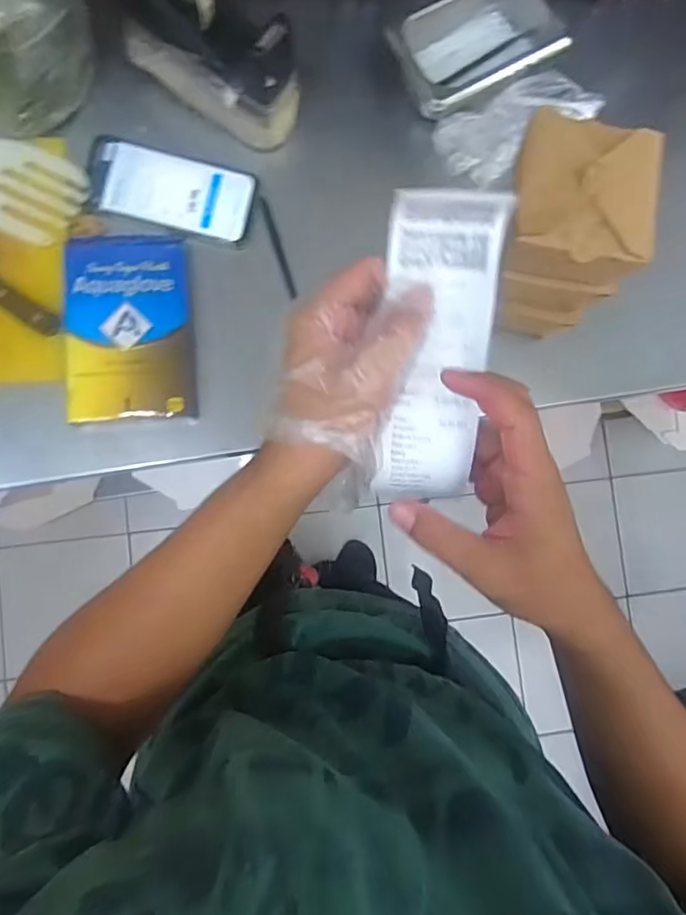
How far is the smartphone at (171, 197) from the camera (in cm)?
59.4
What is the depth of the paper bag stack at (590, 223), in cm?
50.3
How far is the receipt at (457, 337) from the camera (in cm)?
31.5
